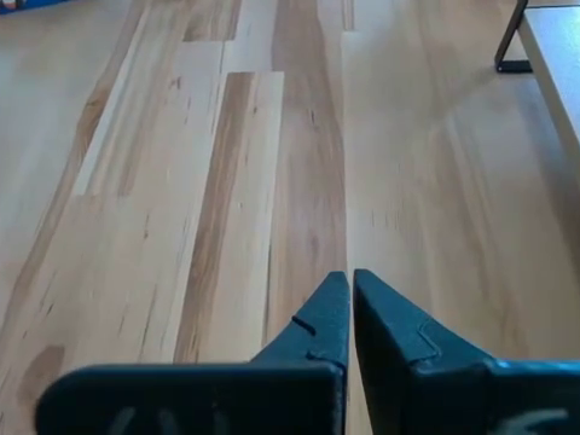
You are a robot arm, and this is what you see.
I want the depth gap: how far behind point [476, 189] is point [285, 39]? 8.9 centimeters
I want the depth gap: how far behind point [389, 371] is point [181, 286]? 15.2 centimeters
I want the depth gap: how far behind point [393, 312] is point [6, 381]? 12.6 centimeters
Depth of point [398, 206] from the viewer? 23.2 centimeters
